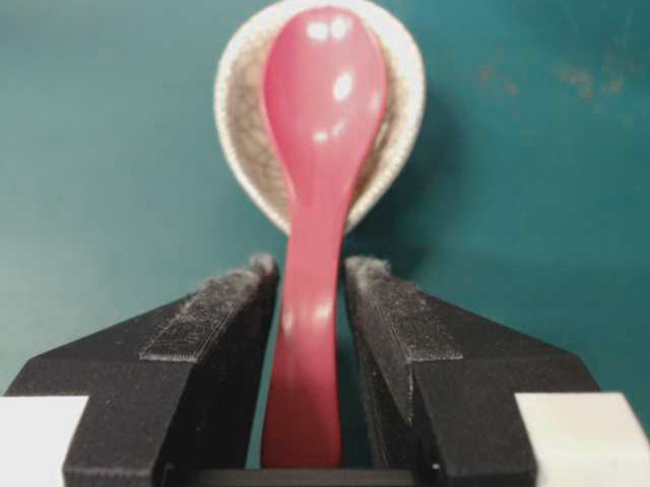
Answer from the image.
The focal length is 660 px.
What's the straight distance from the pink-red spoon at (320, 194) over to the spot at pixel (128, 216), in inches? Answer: approx. 2.8 in
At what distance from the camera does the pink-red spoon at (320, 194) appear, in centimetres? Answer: approx. 18.3 cm
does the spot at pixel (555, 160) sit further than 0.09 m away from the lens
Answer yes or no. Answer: yes
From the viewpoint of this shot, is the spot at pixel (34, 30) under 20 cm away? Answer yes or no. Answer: no
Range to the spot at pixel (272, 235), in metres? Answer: approx. 0.209 m
